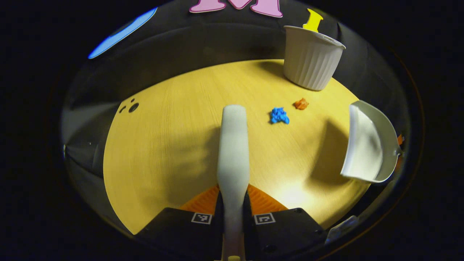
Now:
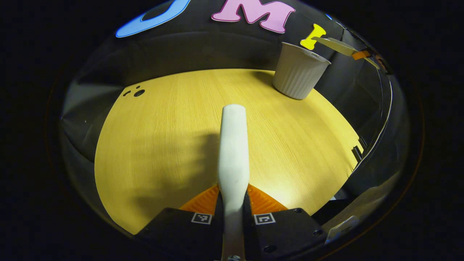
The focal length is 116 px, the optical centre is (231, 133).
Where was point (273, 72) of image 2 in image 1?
[282, 61]
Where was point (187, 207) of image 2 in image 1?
on the gripper
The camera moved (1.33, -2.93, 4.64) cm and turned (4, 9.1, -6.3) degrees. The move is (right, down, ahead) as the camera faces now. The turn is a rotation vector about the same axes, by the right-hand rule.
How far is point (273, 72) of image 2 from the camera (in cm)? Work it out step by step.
Same point in image 1: (282, 61)
Lens distortion: too large to triangulate
Depth by eye ≈ 50.8 cm
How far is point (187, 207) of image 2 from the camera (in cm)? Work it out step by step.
Same point in image 1: it moves with the camera, so can't triangulate
Depth by eye ≈ 8.2 cm
